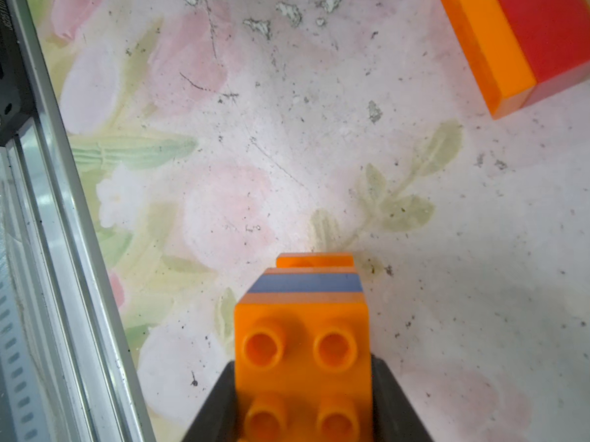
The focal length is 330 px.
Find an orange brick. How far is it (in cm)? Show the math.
Position in the image: (303, 346)
Opposite edges: (235, 382), (370, 379)
Size in the image = √((370 - 235)² + (382 - 379)²) = 135 px
Real size ≈ 3.1 cm
Depth = focal length · real size / size in the image = 330 · 3.1 / 135 = 7.6 cm
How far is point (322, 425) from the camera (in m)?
0.072
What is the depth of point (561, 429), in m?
0.121
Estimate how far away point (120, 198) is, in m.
0.223
